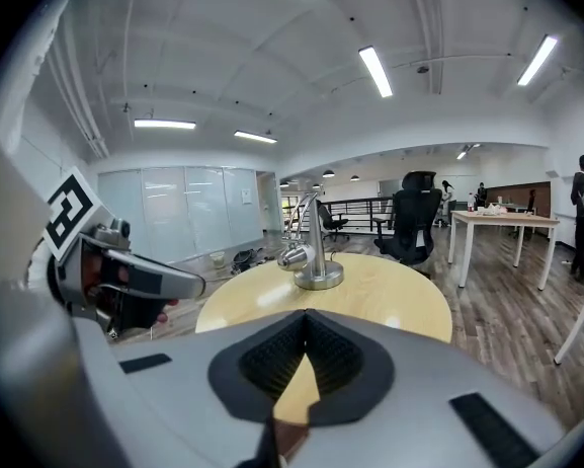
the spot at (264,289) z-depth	417 millimeters
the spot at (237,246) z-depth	4514 millimeters
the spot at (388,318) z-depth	231 millimeters
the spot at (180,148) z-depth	3285 millimeters
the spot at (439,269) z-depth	1477 millimeters
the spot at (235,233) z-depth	4617 millimeters
